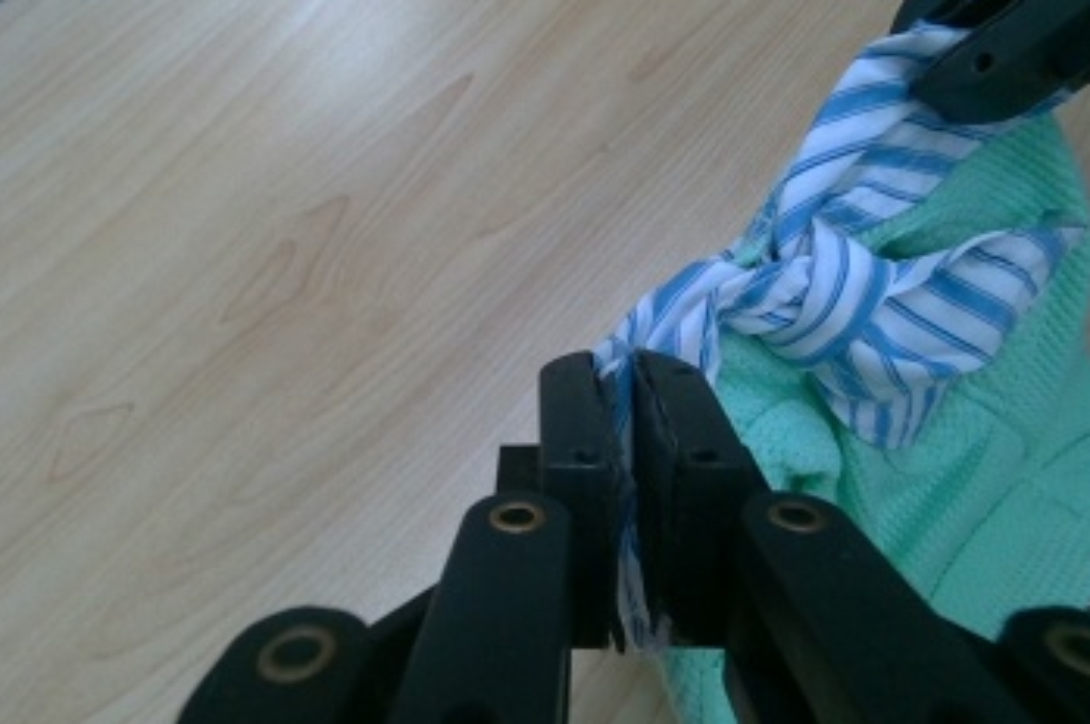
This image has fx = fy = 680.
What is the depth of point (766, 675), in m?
0.067
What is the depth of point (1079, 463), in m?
0.196
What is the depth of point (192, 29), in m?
0.276
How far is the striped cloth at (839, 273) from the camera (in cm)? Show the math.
True span ≈ 4.0 cm
Edge pixels: (765, 207), (953, 375)
Span in the image = √((953 − 765)² + (375 − 207)²) = 252 px
Distance from the camera = focal length × true span ÷ span in the image = 680 × 4.0 ÷ 252 = 10.8 cm
